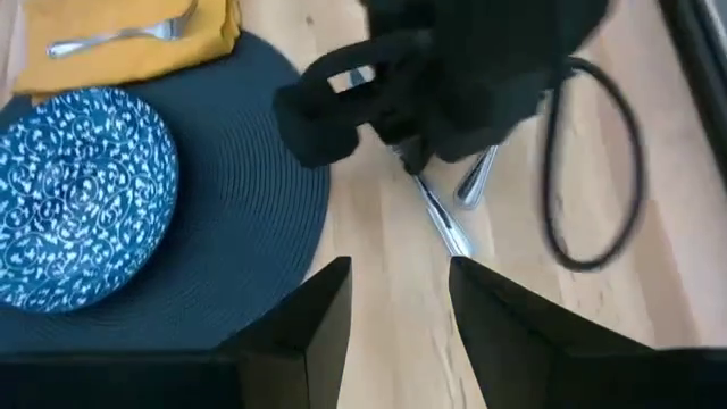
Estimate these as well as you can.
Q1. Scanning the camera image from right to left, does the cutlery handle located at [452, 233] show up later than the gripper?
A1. no

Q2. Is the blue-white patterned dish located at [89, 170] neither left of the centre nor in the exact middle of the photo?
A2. no

